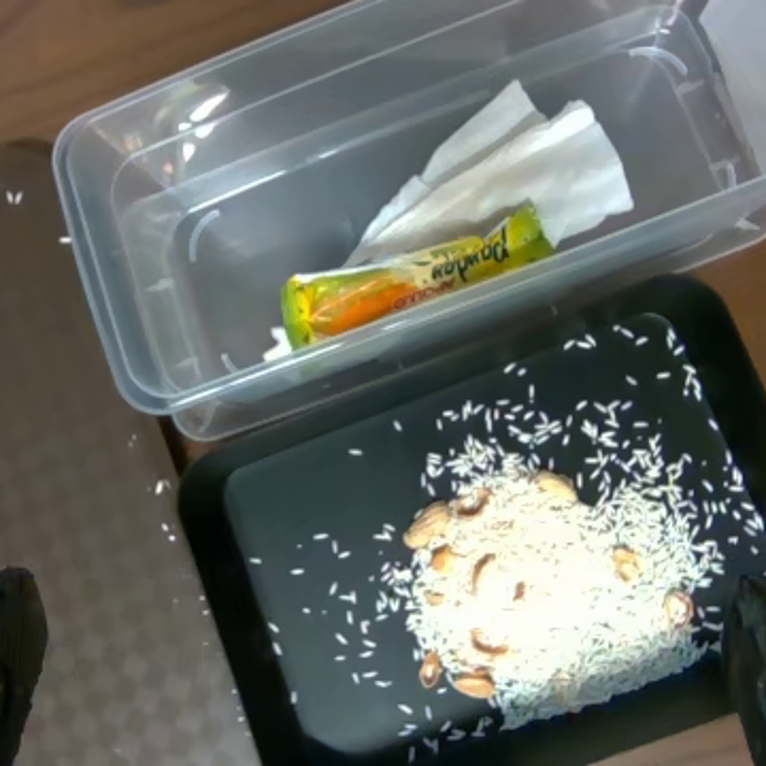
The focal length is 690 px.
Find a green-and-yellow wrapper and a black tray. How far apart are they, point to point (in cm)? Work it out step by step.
Green-and-yellow wrapper: pixel (341, 298), depth ≈ 32.9 cm
Black tray: pixel (318, 477), depth ≈ 35.5 cm
Difference in the image plane ≈ 9.0 cm
Depth difference = 35.5 − 32.9 = 2.6 cm
Straight-line distance = √(difference in the image plane² + depth difference²) = √(9.0² + 2.6²) = 9.4 cm
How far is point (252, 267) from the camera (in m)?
0.37
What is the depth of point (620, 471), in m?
0.34
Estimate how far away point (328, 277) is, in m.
0.33
